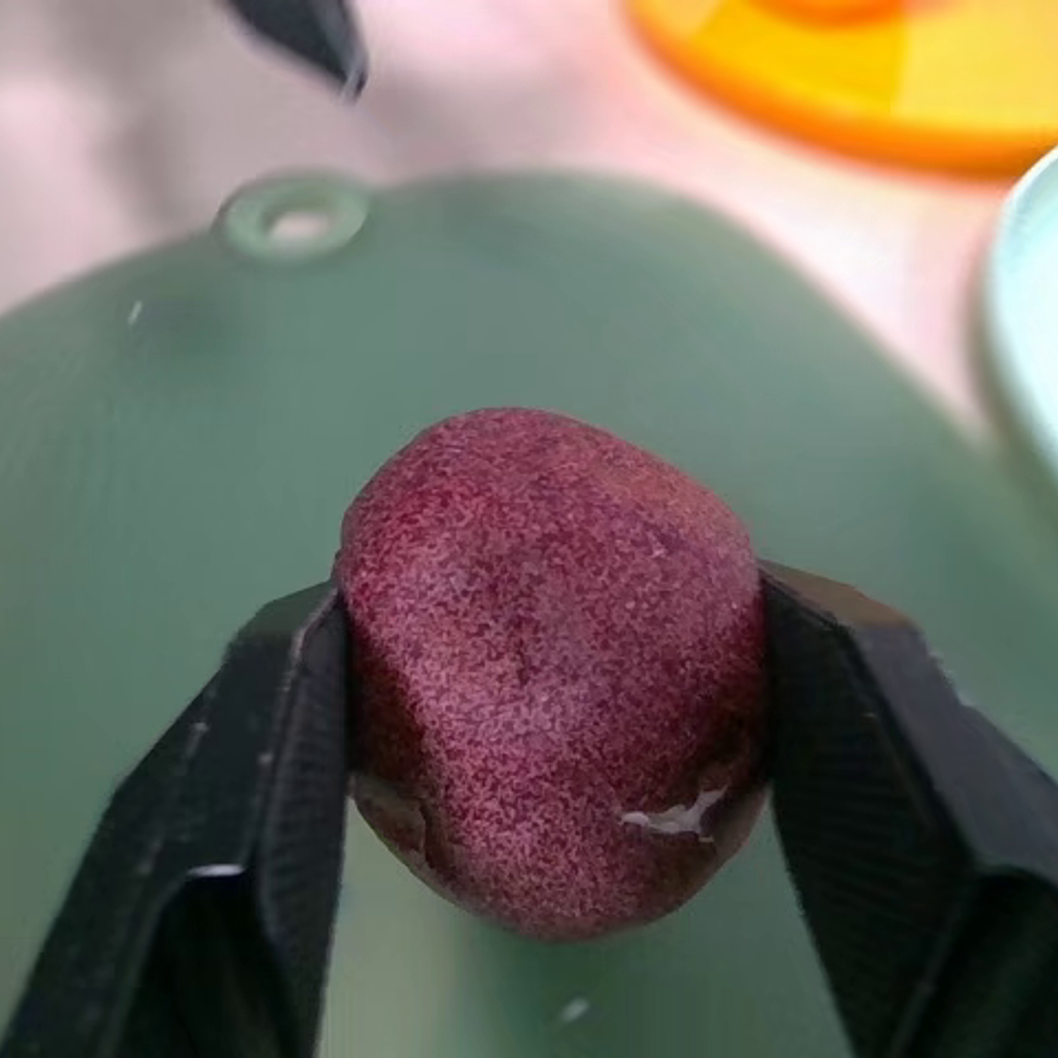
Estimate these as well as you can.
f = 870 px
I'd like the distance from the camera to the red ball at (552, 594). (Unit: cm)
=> 8
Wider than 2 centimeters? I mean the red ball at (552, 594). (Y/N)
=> Y.
